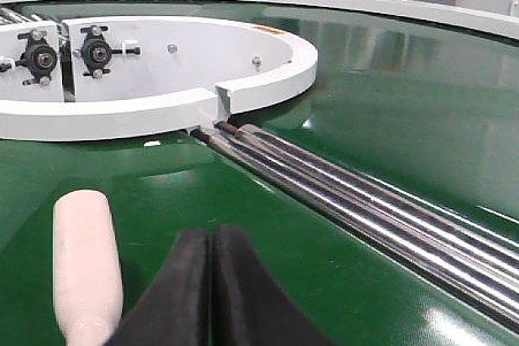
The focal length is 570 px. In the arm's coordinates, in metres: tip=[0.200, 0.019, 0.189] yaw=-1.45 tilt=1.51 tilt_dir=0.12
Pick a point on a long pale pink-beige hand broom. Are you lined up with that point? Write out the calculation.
Long pale pink-beige hand broom: at (88, 273)
Going straight down, the gripper lands at: (209, 268)
Error right in the image ≈ -0.059 m
Error up in the image ≈ 0.160 m
Image right, in the arm's axes = (cos(yaw), sin(yaw)) = (cos(-1.45), sin(-1.45)) = (0.121, -0.993)
Image up, in the arm's axes = (-sin(yaw), cos(yaw)) = (0.993, 0.121)
Move = error right × image right + error up × image up = -0.059 × (0.121, -0.993) + 0.160 × (0.993, 0.121) = (0.152, 0.078) m
New position = tip + move = (0.200, 0.019) + (0.152, 0.078) = (0.352, 0.097) m
Length of the move = √(0.152² + 0.078²) = 0.171 m
Lined up (within 0.02 m)? 0.171 ≥ 0.02, so no
